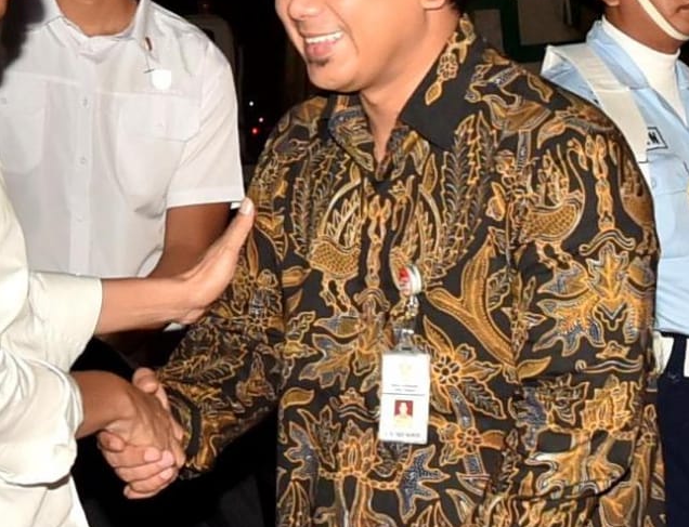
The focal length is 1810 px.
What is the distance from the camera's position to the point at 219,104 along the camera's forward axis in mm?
3679

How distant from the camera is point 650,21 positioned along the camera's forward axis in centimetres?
368

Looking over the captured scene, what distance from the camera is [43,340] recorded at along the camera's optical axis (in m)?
2.09

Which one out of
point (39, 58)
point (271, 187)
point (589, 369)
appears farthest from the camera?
point (39, 58)

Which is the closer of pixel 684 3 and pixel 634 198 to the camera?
pixel 634 198

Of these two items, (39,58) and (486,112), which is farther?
(39,58)

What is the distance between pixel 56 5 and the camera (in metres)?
3.66

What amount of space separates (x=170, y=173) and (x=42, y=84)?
32cm

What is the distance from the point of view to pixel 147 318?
2.25 metres

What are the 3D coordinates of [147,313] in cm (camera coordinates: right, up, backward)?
(-24, -6, -224)

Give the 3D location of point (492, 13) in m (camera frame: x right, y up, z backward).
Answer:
(0.93, 1.57, -11.44)

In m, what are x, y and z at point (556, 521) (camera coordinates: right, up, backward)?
(0.22, -0.27, -1.91)

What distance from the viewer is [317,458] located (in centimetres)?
213

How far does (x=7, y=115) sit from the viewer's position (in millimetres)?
3621

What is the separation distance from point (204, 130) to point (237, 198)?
16 cm

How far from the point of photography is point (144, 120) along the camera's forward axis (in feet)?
11.9

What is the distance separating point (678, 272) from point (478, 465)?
1.61 metres

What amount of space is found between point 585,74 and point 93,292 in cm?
170

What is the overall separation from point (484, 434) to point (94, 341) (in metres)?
1.56

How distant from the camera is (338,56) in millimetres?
2074

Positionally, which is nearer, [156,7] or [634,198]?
[634,198]

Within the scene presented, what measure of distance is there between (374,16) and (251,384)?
0.55 m

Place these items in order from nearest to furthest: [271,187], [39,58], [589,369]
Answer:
1. [589,369]
2. [271,187]
3. [39,58]
